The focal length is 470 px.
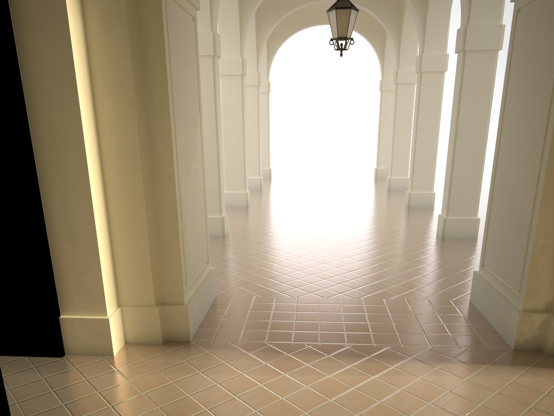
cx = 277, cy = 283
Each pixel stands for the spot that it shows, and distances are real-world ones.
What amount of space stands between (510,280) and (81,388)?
460 cm

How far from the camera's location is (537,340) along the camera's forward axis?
5.00m

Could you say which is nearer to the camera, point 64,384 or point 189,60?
point 64,384

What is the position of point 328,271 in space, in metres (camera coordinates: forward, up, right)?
(7.78, 0.20, 0.85)

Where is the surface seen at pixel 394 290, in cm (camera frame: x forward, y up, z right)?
(687, -10, 171)

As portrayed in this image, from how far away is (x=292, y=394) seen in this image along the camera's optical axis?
4.26 m

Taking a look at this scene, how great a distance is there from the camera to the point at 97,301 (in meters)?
4.85

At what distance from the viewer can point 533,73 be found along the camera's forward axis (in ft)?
15.8

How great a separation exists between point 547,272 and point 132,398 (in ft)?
13.9

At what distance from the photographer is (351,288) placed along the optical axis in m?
6.96

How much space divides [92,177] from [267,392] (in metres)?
2.62

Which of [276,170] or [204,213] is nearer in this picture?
[204,213]

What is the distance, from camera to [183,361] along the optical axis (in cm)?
488

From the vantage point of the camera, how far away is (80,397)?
4.24m

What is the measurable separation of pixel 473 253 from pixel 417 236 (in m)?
1.50

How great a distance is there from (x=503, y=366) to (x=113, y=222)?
165 inches

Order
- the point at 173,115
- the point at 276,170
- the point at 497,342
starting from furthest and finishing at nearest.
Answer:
the point at 276,170, the point at 497,342, the point at 173,115

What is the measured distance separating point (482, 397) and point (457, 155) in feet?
21.6

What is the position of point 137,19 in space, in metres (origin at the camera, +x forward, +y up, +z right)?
(4.35, 2.43, -1.28)

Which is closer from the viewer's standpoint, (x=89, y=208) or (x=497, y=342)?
(x=89, y=208)

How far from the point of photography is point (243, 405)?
161 inches

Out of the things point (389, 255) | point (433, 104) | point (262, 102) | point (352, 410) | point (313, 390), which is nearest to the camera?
point (352, 410)

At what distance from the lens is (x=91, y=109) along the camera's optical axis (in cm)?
447
